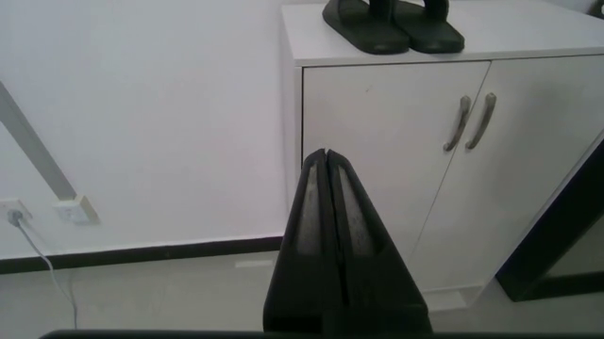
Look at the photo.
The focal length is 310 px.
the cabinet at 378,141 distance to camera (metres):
0.501
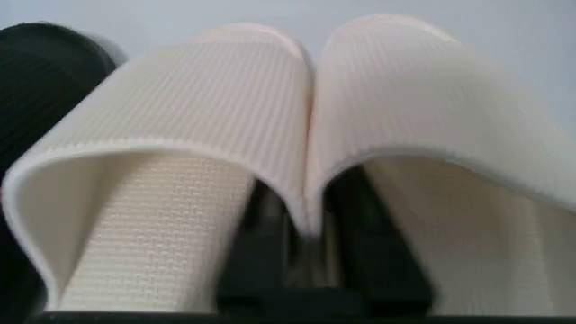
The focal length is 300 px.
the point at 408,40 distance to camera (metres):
0.159
